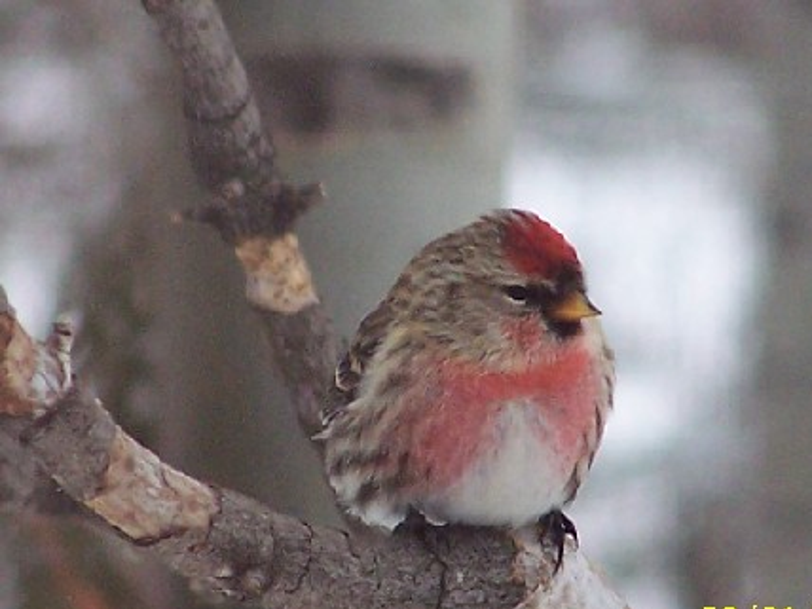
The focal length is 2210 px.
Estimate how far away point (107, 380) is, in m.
0.627
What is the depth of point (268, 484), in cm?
66.0
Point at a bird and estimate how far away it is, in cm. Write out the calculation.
Location: (473, 384)
Edges: (393, 528), (553, 228)
Apparent size = √((553 - 393)² + (528 - 228)²) = 340 px
True size ≈ 9.0 cm
Distance = focal length · true size / apparent size = 2210 · 9.0 / 340 = 58.5 cm
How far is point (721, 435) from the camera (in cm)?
85.0
